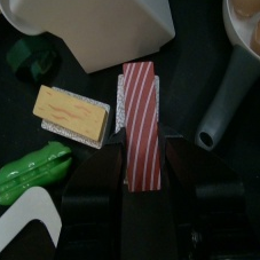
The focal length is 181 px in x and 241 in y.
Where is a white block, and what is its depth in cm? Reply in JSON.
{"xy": [89, 13], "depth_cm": 13.7}
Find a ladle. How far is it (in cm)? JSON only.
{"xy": [230, 88], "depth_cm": 17.0}
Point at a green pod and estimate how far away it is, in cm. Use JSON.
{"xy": [26, 171], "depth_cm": 18.4}
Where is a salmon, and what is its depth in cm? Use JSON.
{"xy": [139, 125], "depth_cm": 13.1}
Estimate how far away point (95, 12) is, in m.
0.137
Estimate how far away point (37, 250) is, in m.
0.172
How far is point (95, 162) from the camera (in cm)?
9.3
